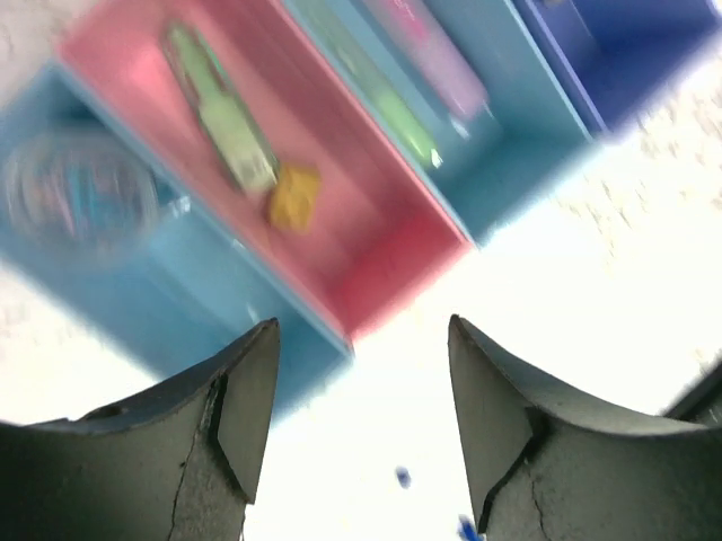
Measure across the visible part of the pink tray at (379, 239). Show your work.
Actual span ≈ 7.3 cm
Edge pixels: (204, 201), (337, 75)
Apparent span = √((337 − 204)² + (201 − 75)²) = 183 px
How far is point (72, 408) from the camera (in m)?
0.268
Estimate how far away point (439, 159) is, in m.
0.260
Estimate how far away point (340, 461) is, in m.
0.318
